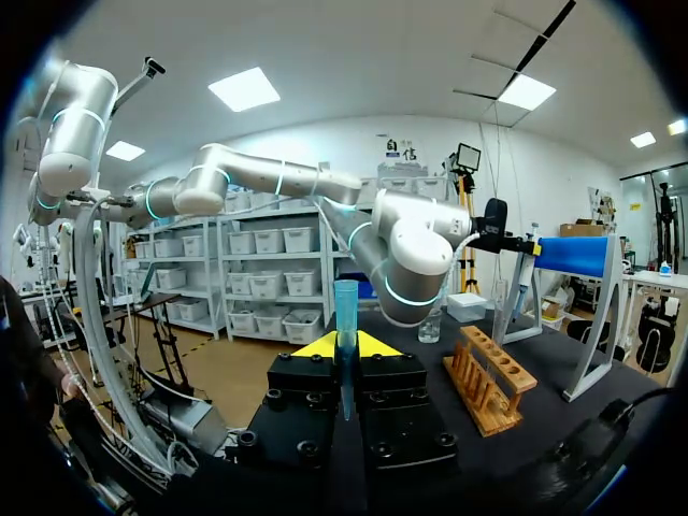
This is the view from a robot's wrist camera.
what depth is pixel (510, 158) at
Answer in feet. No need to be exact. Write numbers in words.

Eight feet.

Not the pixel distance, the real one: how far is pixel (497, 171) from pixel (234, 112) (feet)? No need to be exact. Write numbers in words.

Eleven feet.

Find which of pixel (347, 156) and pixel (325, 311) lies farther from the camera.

Pixel (347, 156).

